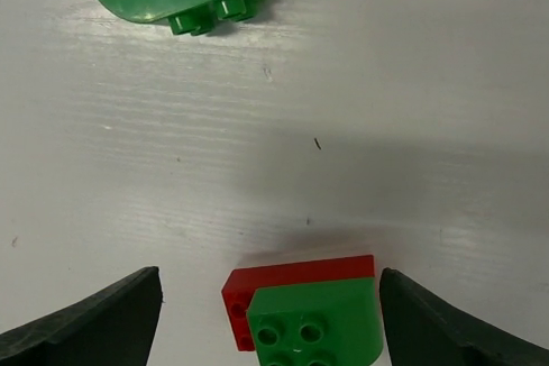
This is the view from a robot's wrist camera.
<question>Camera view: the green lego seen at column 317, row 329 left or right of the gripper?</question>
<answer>I'd say right.</answer>
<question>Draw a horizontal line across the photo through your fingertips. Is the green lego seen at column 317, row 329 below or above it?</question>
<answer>The green lego seen at column 317, row 329 appears below the fingertips in the photo.</answer>
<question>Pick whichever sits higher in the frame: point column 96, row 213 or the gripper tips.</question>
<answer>In the frame, point column 96, row 213 appears higher than the gripper tips.</answer>
